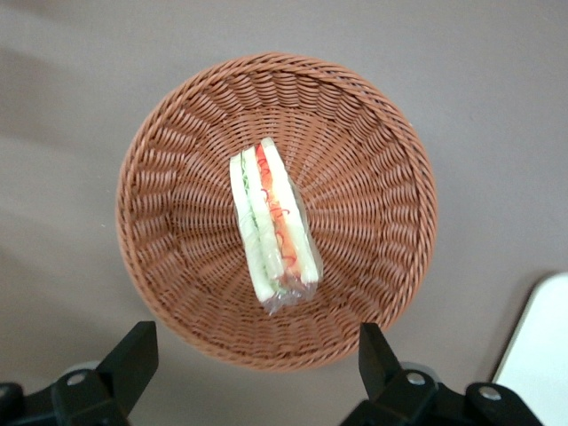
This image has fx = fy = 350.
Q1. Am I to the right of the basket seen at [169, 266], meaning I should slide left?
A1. yes

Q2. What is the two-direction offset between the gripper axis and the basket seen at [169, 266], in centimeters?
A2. 10.6 cm to the left / 2.9 cm down

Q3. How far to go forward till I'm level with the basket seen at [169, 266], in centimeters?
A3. ~18.5 cm

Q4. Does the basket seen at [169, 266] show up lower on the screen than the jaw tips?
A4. no

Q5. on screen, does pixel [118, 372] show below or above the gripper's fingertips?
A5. below

